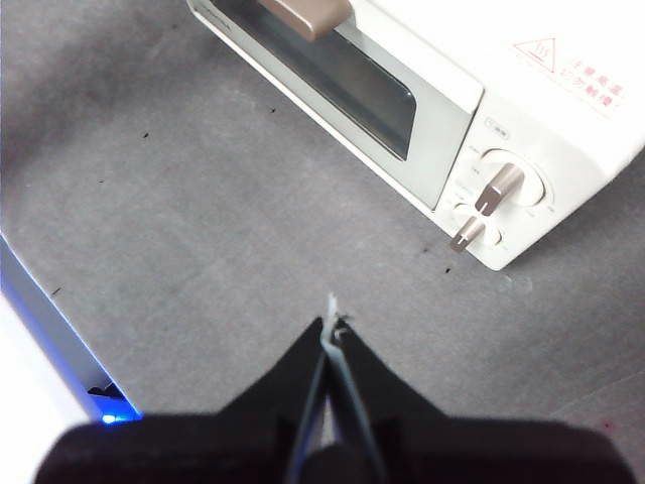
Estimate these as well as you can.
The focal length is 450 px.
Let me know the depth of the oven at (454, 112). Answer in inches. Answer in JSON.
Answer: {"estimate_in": 8.9}
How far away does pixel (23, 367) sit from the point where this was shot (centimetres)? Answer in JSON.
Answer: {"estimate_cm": 37.0}
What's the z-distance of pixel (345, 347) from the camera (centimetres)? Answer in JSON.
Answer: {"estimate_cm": 10.9}
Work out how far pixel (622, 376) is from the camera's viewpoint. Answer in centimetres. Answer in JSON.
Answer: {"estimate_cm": 34.0}
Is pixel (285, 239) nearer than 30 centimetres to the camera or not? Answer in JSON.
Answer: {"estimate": false}
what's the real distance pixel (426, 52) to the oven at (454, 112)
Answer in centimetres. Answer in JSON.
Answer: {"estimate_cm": 3.4}
